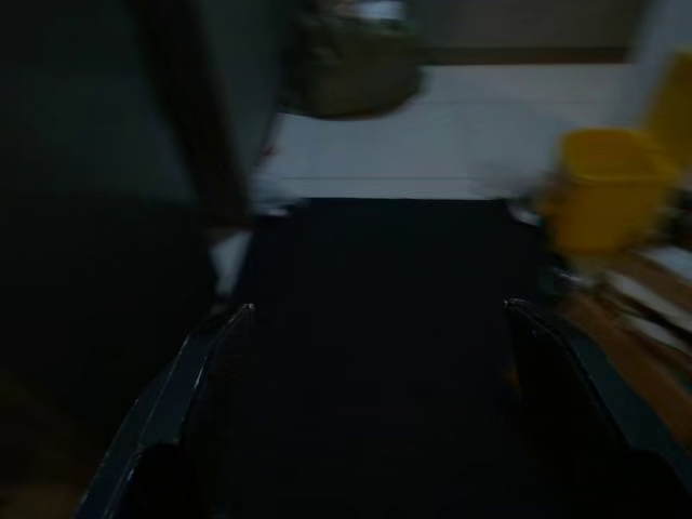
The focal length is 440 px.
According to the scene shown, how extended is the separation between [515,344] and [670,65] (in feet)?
3.688

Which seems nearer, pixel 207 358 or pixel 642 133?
pixel 207 358

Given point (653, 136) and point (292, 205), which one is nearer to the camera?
point (653, 136)

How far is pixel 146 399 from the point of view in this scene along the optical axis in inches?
2.98

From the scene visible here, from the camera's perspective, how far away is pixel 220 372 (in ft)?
0.274

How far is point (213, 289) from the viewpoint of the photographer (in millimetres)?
1010

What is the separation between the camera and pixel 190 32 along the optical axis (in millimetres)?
856

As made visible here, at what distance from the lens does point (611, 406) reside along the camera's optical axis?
70 mm

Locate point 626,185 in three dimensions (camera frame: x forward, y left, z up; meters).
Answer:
(0.925, -0.593, 0.147)

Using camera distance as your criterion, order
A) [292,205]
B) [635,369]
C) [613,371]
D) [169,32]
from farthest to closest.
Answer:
[292,205] > [169,32] > [635,369] > [613,371]

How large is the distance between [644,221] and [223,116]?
97.1 centimetres

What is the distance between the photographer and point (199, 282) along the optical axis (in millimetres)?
937

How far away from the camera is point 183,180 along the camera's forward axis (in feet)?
2.780

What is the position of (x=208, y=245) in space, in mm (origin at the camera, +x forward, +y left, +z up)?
(966, 304, 19)

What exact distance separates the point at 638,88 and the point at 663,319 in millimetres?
666

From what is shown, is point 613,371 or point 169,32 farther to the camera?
point 169,32

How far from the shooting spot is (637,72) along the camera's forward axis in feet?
3.381

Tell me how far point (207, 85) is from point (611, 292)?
856 millimetres

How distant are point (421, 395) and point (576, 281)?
473mm

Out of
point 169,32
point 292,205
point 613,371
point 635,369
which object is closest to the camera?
point 613,371

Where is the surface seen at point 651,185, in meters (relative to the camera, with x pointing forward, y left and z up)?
(0.913, -0.637, 0.145)

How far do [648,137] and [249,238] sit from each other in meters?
0.993

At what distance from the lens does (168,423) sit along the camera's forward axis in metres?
0.068
